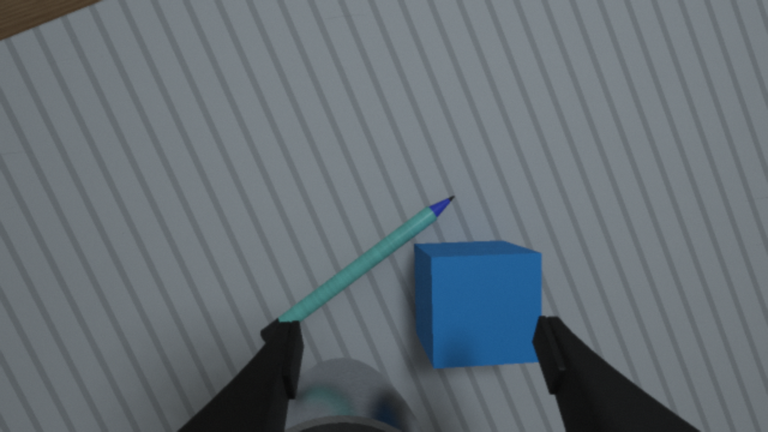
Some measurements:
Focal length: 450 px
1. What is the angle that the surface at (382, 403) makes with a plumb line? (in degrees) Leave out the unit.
2
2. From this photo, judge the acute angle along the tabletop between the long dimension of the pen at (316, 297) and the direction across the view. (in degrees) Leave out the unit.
36
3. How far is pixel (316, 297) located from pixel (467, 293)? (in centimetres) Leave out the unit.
9
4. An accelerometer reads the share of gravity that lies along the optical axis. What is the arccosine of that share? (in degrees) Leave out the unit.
6
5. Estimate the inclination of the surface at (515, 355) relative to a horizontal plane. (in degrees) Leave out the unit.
0
